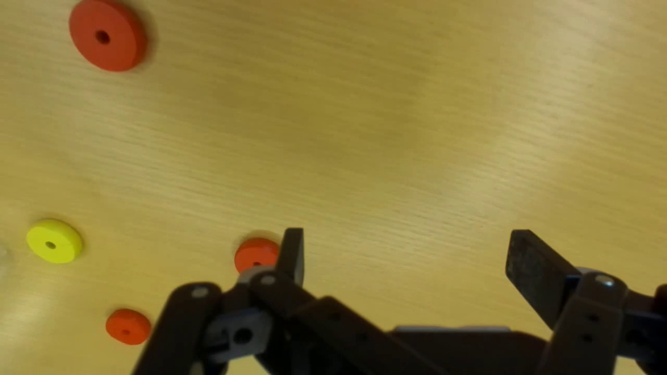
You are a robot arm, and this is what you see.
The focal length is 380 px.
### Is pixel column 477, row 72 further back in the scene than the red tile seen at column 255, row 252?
no

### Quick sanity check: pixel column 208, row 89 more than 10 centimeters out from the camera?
yes

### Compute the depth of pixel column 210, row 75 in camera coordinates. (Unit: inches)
Roughly 8.7 inches from the viewpoint.

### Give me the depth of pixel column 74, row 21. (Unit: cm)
Pixel column 74, row 21 sits about 20.0 centimeters away.

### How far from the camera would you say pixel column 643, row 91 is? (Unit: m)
I'd estimate 0.206 meters.

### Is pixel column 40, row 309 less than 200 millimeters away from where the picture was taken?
no

